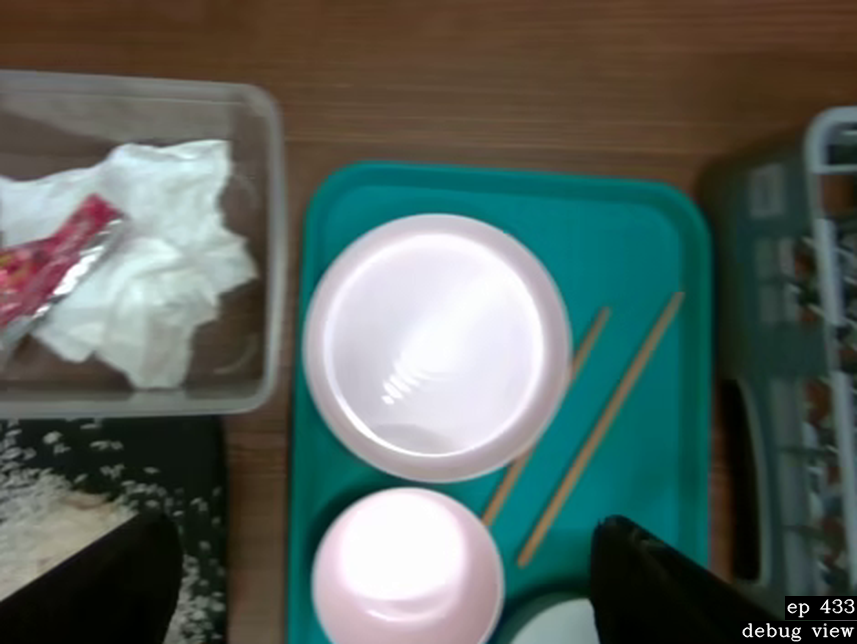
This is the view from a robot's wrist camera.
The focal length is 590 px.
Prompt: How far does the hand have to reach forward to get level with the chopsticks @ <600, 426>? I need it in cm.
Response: 29.5

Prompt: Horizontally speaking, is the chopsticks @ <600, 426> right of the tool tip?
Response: yes

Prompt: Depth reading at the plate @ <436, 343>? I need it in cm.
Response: 43.1

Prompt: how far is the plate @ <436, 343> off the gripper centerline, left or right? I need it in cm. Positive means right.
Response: +3.5

